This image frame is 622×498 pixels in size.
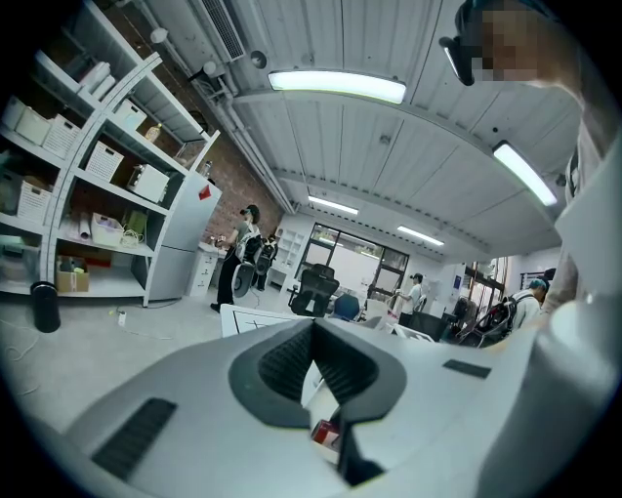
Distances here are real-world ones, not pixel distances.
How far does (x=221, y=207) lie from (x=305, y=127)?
1.93 meters

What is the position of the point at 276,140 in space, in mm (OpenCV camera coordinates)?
(-608, -1935, 2234)

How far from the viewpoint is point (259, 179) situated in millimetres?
3067

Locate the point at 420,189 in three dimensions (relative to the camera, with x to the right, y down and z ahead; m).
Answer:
(1.864, -1.009, 2.077)

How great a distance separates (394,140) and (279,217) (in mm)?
3785

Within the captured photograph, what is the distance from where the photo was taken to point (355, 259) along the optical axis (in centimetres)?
406.4

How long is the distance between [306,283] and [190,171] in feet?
6.03

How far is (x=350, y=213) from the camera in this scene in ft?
12.76

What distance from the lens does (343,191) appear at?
2897 mm

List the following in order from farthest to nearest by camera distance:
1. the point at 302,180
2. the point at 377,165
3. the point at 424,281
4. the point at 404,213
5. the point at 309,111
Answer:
the point at 424,281 → the point at 302,180 → the point at 404,213 → the point at 377,165 → the point at 309,111

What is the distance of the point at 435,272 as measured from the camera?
376.1 centimetres

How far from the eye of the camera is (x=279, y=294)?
377.8 cm

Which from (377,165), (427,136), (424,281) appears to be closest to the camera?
(427,136)

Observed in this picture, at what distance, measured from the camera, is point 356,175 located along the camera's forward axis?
8.134 ft

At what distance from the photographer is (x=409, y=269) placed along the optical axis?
3.89 m

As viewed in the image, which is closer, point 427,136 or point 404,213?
point 427,136

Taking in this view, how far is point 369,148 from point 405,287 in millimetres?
3817

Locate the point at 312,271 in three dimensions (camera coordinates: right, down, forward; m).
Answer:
(0.025, 0.298, 1.894)

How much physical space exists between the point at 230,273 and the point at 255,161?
2.04 metres

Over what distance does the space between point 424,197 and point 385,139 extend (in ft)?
4.49

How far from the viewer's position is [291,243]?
424.2 cm

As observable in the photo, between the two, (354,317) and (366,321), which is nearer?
(366,321)

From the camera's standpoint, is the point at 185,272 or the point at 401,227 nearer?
the point at 185,272
